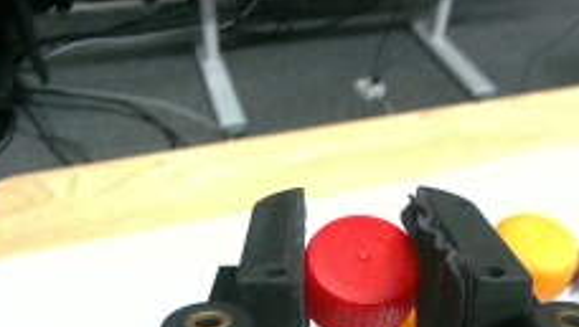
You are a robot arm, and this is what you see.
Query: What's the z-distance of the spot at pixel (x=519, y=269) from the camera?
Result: 7.4 centimetres
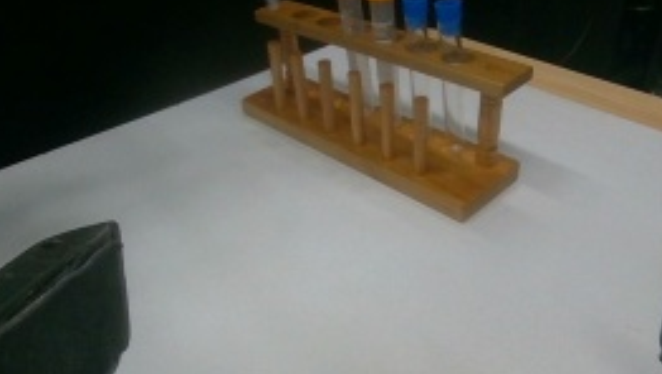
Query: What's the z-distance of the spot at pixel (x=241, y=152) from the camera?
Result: 44.9 centimetres
